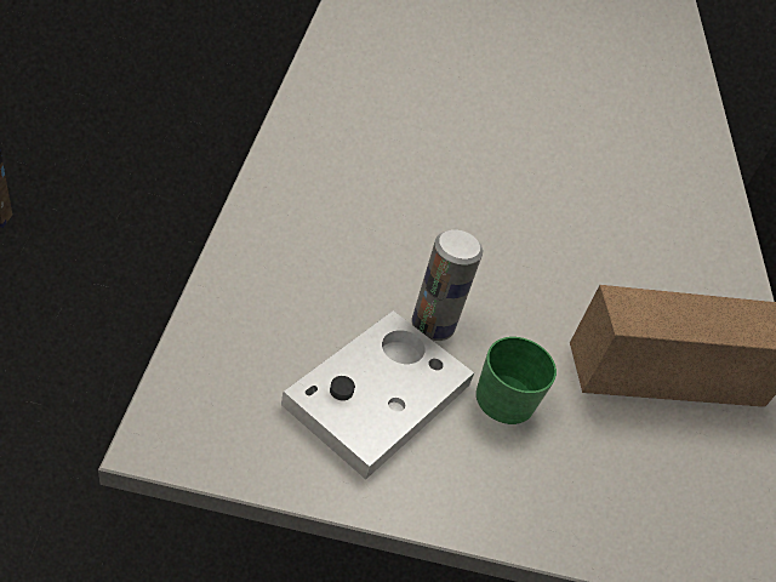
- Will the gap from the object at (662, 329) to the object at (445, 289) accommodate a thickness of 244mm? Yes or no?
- No
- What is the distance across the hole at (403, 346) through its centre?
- ~49mm
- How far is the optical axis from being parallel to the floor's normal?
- ~45 degrees
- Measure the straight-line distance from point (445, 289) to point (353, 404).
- ~161mm
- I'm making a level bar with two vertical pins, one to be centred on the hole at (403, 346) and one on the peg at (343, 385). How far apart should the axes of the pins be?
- ~96mm
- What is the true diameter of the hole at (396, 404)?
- ~18mm
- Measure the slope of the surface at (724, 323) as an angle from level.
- ~0 degrees
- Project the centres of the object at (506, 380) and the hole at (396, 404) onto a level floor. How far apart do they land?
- ~135mm
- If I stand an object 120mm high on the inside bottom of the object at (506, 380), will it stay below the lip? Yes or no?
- No
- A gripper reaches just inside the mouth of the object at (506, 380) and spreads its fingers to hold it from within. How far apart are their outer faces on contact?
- ~72mm
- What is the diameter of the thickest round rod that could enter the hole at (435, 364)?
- ~17mm
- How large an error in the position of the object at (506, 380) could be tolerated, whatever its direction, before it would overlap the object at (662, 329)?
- ~57mm
